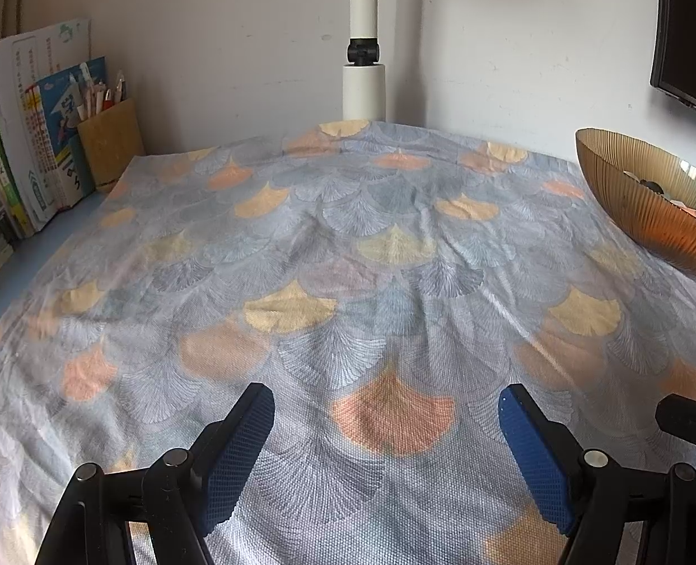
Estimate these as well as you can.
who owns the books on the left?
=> can't tell from the photo
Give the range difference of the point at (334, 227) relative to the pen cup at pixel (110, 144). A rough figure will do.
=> -12 centimetres
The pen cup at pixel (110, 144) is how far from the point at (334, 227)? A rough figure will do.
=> 38 centimetres
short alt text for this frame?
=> Robot grippers over a patterned tablecloth
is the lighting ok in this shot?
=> Yes, it's soft and fairly even, bright enough to see the table clearly.
